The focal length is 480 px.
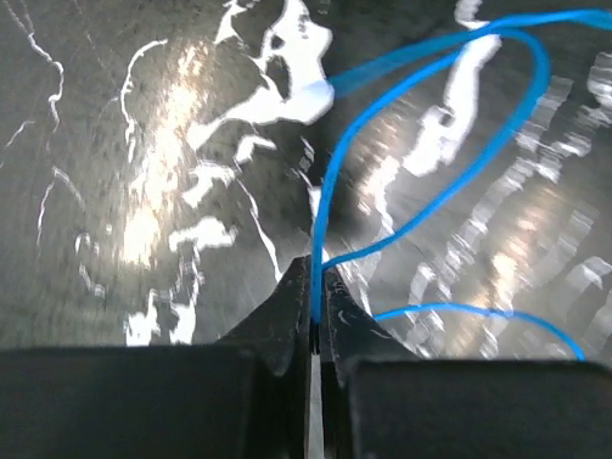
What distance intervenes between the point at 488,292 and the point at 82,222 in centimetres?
15.0

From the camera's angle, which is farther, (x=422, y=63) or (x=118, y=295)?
(x=118, y=295)

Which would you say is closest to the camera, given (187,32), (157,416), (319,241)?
(157,416)

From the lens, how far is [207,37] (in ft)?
0.472

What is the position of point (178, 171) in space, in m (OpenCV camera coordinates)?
(-0.043, -0.020, 0.159)

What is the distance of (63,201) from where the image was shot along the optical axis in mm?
163

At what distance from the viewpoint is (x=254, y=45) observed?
0.145 meters

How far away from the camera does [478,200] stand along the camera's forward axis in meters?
0.165

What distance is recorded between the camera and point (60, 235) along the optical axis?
0.167m

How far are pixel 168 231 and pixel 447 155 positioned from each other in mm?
100

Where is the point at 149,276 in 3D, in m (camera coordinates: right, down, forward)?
(-0.056, 0.017, 0.174)

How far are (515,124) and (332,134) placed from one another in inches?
2.43

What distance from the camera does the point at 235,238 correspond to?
169mm

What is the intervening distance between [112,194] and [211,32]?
63 millimetres

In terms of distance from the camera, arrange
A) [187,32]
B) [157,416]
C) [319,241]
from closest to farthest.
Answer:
[157,416] → [187,32] → [319,241]

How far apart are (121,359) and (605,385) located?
3.4cm

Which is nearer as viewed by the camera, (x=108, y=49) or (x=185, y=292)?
(x=108, y=49)

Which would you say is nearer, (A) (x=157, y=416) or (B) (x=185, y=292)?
(A) (x=157, y=416)

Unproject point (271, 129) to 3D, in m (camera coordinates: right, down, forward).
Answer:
(-0.011, -0.033, 0.155)

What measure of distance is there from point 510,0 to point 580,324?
0.414 feet

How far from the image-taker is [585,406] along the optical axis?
32 millimetres

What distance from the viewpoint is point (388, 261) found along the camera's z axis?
173mm

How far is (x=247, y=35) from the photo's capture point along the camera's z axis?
14.4 centimetres
